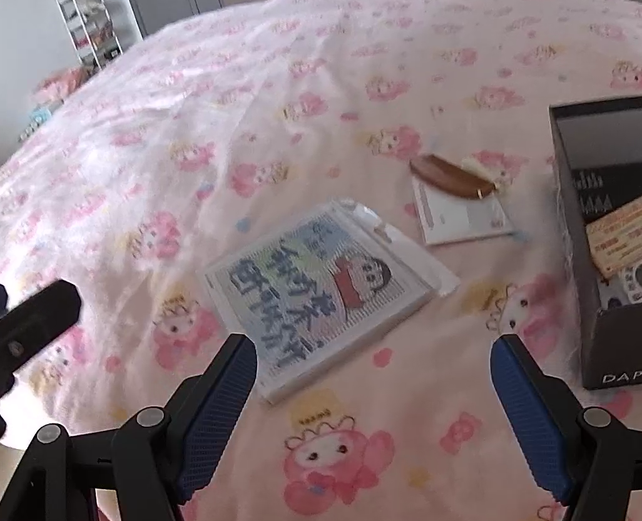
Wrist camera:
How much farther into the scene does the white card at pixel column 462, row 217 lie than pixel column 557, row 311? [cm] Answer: 9.6 cm
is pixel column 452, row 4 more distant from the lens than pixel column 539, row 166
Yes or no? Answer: yes
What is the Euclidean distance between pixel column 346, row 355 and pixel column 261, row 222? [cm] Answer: 20.3 cm
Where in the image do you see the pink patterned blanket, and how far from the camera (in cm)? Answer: column 264, row 79, 73.9 cm
